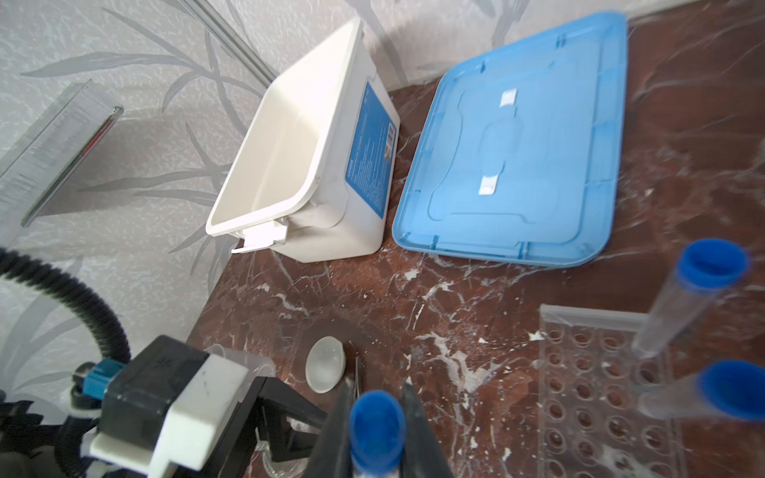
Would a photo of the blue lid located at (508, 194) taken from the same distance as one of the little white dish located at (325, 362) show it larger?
yes

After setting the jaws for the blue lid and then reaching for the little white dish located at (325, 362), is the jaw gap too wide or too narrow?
too wide

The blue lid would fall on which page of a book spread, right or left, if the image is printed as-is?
right

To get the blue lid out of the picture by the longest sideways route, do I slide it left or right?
left

